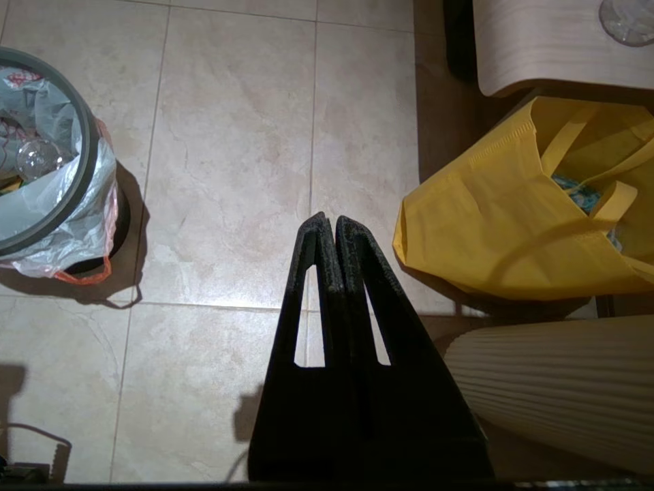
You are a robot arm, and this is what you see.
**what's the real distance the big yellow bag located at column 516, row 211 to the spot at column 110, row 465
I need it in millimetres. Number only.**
707

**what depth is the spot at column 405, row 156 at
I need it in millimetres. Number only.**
883

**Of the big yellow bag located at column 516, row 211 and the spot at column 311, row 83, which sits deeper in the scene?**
spot at column 311, row 83

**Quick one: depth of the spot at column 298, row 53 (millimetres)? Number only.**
880

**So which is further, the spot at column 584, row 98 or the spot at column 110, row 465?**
spot at column 110, row 465

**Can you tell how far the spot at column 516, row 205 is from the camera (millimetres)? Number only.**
559

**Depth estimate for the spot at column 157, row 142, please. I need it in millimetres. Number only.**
799

